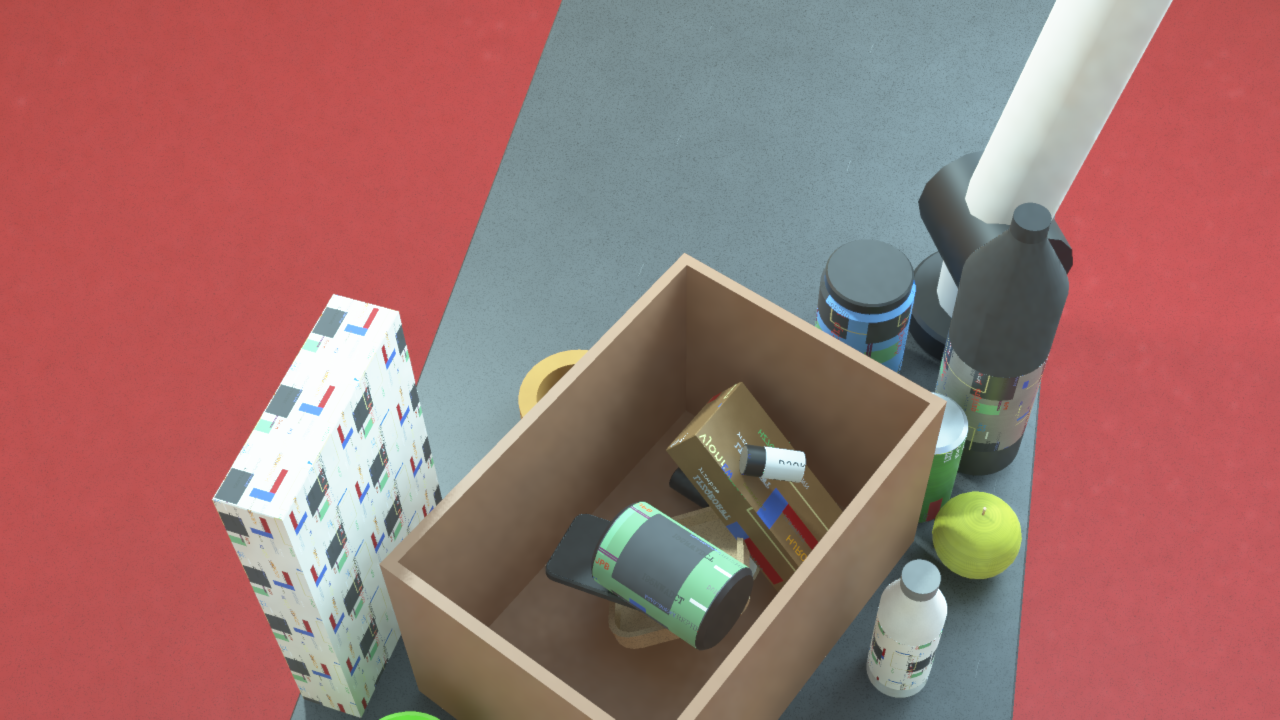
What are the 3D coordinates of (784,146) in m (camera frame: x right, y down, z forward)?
(0.159, -0.235, 1.710)

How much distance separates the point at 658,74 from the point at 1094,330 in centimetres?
121.2

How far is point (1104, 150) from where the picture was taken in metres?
2.937

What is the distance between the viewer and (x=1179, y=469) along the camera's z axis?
8.231ft

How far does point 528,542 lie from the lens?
1.341m

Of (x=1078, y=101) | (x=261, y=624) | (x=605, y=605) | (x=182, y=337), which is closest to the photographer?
(x=1078, y=101)

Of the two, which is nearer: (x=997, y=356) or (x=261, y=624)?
(x=997, y=356)

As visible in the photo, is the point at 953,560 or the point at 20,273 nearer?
the point at 953,560

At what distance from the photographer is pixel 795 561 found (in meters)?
1.303

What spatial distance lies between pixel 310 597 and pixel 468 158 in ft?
6.232

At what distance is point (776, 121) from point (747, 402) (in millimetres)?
501

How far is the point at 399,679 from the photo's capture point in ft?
4.388

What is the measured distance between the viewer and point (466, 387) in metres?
1.522

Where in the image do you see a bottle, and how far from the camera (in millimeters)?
(907, 631), 1226 millimeters

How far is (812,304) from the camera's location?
5.169 ft

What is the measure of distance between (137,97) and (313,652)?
83.69 inches

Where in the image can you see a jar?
(868, 299)

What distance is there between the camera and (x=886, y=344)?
4.723 feet

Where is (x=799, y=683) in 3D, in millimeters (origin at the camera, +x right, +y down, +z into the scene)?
(134, 273, 1307)
